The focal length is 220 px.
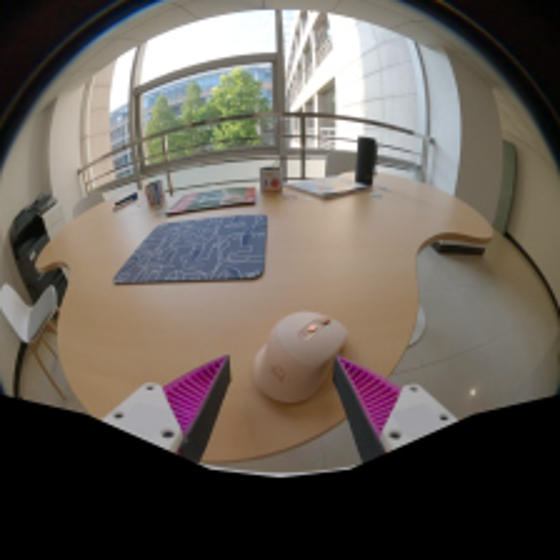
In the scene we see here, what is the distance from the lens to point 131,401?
72 millimetres

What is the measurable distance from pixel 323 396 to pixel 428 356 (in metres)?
1.21

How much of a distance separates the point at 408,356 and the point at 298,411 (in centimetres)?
114.6

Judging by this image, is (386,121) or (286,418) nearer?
(286,418)

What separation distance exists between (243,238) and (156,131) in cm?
214.7

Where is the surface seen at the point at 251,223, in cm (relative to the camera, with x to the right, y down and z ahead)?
(-6.6, -12.6, 48.2)

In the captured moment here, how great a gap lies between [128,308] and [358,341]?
33.1 cm

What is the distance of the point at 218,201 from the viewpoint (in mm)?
625

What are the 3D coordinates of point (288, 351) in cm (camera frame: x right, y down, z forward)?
(0.7, 6.2, 18.1)

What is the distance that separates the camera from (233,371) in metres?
0.21

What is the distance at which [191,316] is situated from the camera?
27.1cm

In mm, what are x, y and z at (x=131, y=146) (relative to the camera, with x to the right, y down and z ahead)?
(-1559, -1390, 1528)

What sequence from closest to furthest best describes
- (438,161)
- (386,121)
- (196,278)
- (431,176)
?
(196,278)
(438,161)
(431,176)
(386,121)

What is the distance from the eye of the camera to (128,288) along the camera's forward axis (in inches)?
12.46

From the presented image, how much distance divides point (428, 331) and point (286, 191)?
3.980 ft

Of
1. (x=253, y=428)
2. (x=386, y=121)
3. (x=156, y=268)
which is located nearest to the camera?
(x=253, y=428)

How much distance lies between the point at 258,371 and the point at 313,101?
223.4cm

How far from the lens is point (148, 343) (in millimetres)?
232

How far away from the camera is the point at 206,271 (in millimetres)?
344

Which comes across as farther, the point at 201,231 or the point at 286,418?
the point at 201,231

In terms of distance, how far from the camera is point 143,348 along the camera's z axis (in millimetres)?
225

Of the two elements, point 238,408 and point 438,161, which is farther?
point 438,161

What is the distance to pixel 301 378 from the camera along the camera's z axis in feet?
0.57
